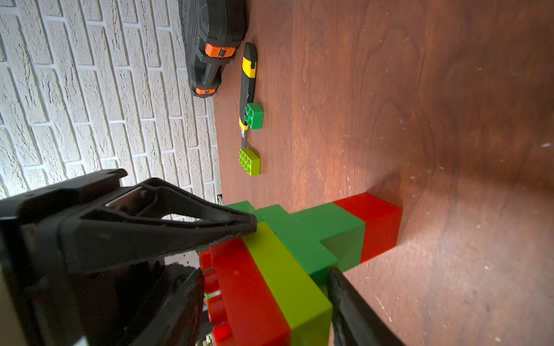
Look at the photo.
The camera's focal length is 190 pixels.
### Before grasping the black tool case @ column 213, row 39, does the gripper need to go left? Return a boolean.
True

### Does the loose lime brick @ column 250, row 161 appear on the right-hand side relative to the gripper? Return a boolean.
False

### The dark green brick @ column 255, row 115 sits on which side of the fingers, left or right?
left

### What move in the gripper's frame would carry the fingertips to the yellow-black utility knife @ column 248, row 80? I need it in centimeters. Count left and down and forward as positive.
[3.4, -6.7, 28.8]

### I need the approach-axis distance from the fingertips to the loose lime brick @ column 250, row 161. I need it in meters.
0.268

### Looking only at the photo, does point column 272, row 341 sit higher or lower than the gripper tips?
Lower

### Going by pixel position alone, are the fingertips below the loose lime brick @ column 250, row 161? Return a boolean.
True

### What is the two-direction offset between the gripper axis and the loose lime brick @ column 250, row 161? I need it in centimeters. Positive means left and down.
[3.4, 6.2]

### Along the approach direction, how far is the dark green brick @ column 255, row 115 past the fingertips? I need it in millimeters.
256

